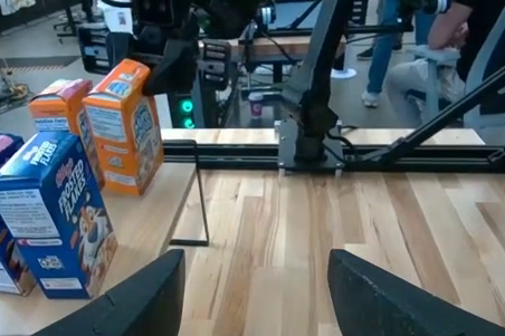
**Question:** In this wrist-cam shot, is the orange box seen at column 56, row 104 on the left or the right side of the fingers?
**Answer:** Left

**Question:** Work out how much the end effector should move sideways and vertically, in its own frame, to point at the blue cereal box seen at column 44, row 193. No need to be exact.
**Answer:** Left 14 cm and down 2 cm

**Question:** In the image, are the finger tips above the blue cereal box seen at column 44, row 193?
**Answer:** No

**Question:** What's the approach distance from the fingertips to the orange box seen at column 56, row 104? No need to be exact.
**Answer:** 28 cm

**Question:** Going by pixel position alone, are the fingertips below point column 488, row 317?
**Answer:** No

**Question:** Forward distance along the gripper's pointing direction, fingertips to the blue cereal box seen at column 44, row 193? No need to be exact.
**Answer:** 13 cm

